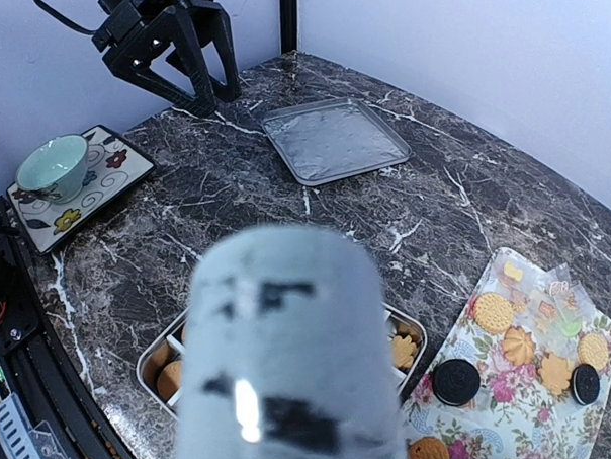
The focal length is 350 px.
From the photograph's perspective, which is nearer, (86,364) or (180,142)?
(86,364)

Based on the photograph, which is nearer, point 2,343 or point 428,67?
point 2,343

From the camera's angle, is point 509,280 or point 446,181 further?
point 446,181

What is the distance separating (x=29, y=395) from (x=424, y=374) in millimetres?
408

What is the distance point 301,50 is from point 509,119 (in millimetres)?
515

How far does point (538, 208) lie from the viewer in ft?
1.460

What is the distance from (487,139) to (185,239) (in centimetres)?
52.0

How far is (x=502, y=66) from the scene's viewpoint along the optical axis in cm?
49.8

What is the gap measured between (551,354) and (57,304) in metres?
0.553

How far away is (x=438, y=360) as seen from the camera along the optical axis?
11.67 inches

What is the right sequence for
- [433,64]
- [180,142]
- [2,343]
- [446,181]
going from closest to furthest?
[2,343] < [446,181] < [180,142] < [433,64]

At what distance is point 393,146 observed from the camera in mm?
512

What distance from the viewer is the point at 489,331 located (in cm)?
31.6

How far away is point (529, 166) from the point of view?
0.506 meters

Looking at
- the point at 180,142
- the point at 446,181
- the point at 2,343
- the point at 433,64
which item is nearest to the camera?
the point at 2,343

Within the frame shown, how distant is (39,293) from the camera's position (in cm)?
33.2

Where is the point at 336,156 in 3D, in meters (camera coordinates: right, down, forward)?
(0.045, -0.105, 0.491)

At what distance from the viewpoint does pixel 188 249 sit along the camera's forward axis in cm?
38.4

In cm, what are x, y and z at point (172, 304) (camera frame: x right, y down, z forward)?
(-13.9, 7.9, 33.9)

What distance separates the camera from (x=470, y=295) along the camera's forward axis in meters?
0.338

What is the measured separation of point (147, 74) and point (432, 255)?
34.5 centimetres

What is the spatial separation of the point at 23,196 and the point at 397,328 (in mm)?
556

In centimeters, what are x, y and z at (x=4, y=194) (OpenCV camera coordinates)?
(-52.4, -6.2, 44.3)
